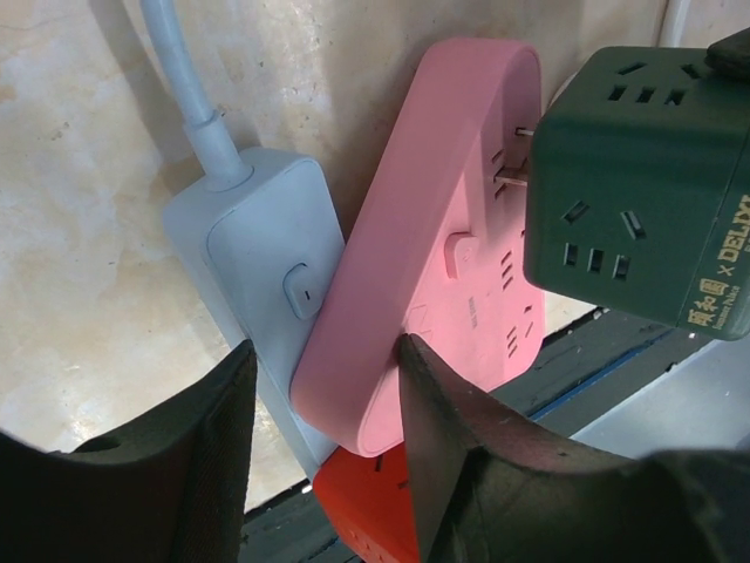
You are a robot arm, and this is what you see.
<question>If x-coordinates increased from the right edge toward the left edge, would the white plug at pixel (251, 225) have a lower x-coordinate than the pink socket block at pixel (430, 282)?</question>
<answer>no</answer>
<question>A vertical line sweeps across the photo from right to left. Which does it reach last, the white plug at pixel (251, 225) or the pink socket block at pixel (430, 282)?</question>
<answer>the white plug</answer>
